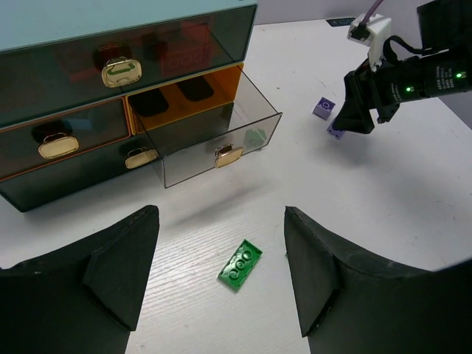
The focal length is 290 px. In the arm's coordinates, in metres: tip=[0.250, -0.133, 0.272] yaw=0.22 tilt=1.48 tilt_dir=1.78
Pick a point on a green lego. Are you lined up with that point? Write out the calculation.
Green lego: at (246, 256)
Where the gripper would land if lowered straight down: (188, 306)
Offset right in the picture ≈ 0.074 m
Offset up in the picture ≈ 0.067 m
Picture right, in the arm's axes = (cos(yaw), sin(yaw)) = (cos(0.22), sin(0.22)) = (0.976, 0.218)
Picture up, in the arm's axes = (-sin(yaw), cos(yaw)) = (-0.218, 0.976)
Move = offset right * picture right + offset up * picture up = 0.074 * (0.976, 0.218) + 0.067 * (-0.218, 0.976) = (0.058, 0.082) m
Target = tip + move = (0.250, -0.133) + (0.058, 0.082) = (0.308, -0.051) m
Distance to move = sqrt(0.058^2 + 0.082^2) = 0.100 m
Lined up (within 0.02 m)? 0.100 >= 0.02, so no
